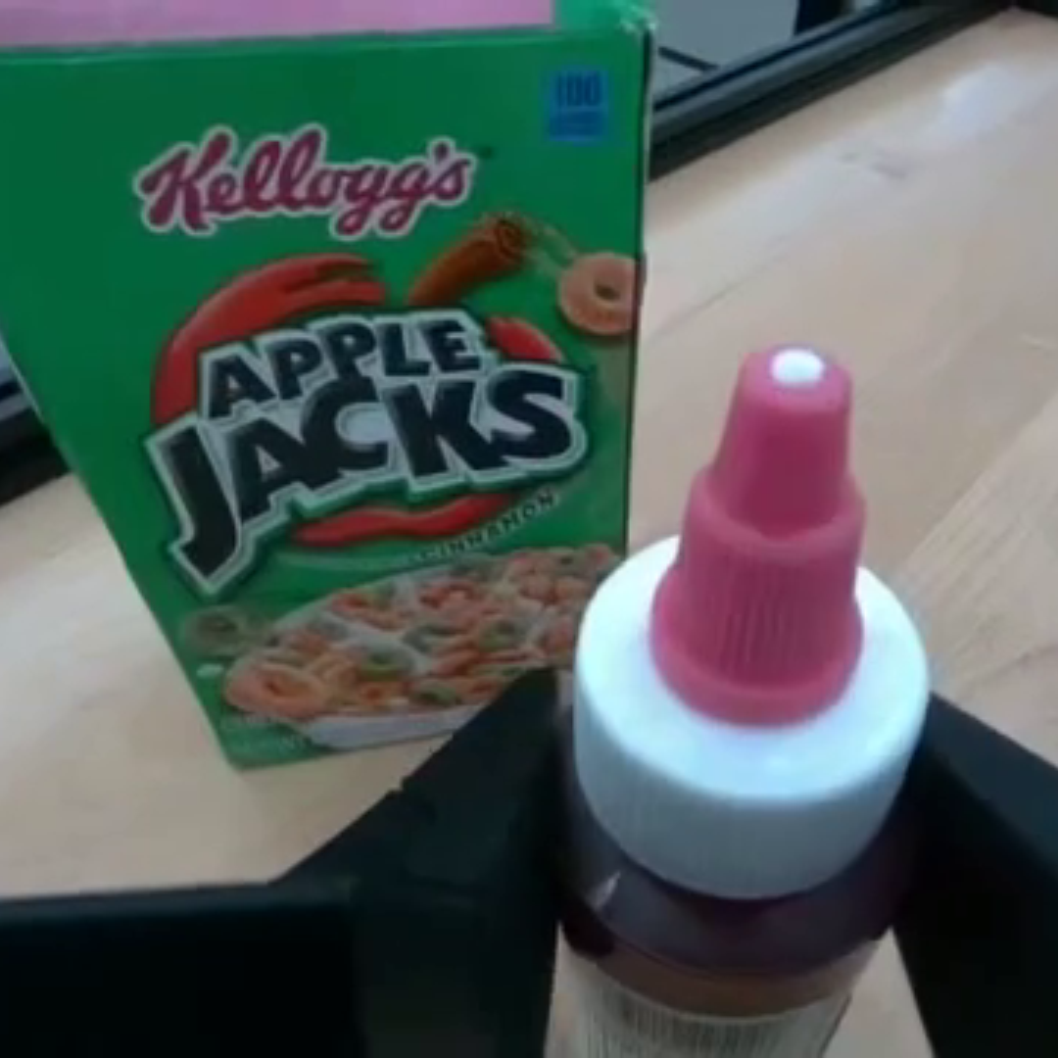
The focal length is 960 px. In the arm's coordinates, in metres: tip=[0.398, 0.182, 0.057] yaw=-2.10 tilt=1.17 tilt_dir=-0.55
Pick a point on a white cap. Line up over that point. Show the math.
White cap: at (745, 789)
Going straight down, the gripper lands at: (669, 943)
Error right in the image ≈ -0.004 m
Error up in the image ≈ -0.029 m, after correcting for the viewing angle (in raw pixels, the point is above the landing spot)
Image right, in the arm's axes = (cos(yaw), sin(yaw)) = (cos(-2.10), sin(-2.10)) = (-0.505, -0.863)
Image up, in the arm's axes = (-sin(yaw), cos(yaw)) = (0.863, -0.505)
Move = error right × image right + error up × image up = -0.004 × (-0.505, -0.863) + (-0.029) × (0.863, -0.505) = (-0.023, 0.018) m
Goal = tip + move = (0.398, 0.182) + (-0.023, 0.018) = (0.375, 0.200) m
Length of the move = √((-0.023)² + 0.018²) = 0.029 m
Lined up before the move (within 0.02 m)? 0.029 ≥ 0.02, so no
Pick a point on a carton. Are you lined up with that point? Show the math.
Carton: at (386, 383)
Going straight down, the gripper lands at: (669, 943)
Error right in the image ≈ -0.043 m
Error up in the image ≈ 0.033 m
Image right, in the arm's axes = (cos(yaw), sin(yaw)) = (cos(-2.10), sin(-2.10)) = (-0.505, -0.863)
Image up, in the arm's axes = (-sin(yaw), cos(yaw)) = (0.863, -0.505)
Move = error right × image right + error up × image up = -0.043 × (-0.505, -0.863) + 0.033 × (0.863, -0.505) = (0.050, 0.020) m
Goal = tip + move = (0.398, 0.182) + (0.050, 0.020) = (0.448, 0.202) m
Length of the move = √(0.050² + 0.020²) = 0.054 m
Lined up (within 0.02 m)? 0.054 ≥ 0.02, so no
